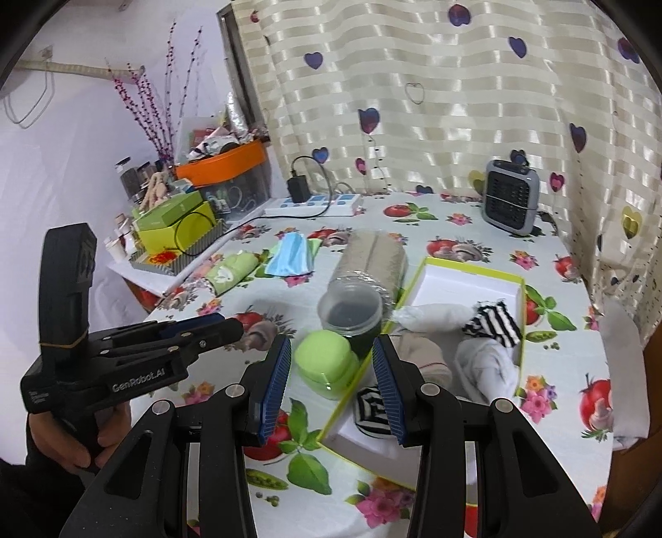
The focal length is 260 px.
[request] Which is at a greater distance from the camera, point (111, 244) or point (243, 125)?
[reply] Point (111, 244).
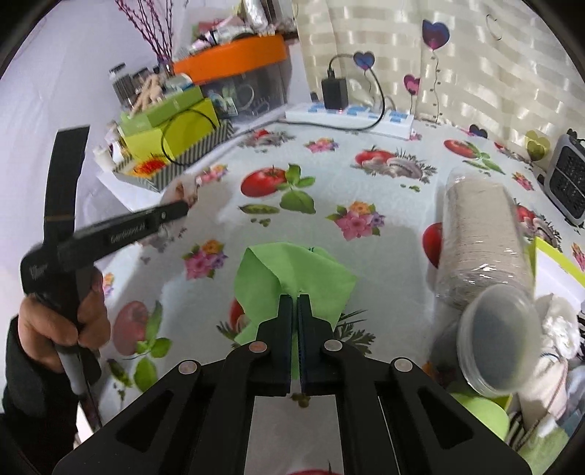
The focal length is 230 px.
[request] Which is at a greater distance from the camera, point (120, 378) or point (138, 87)?
[reply] Point (138, 87).
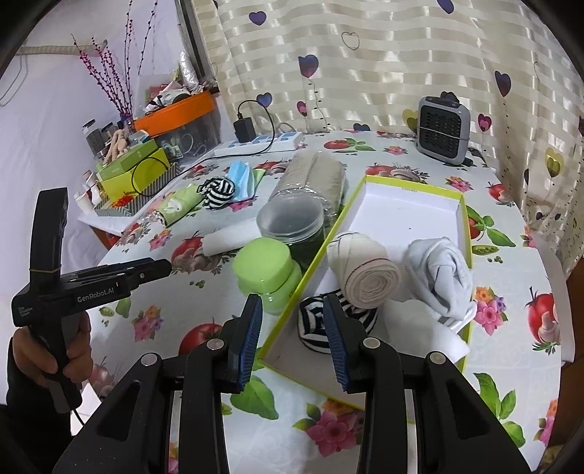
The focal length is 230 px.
[request] Which is at a greater distance from the camera, point (253, 268) or point (381, 368)?
[reply] Point (253, 268).
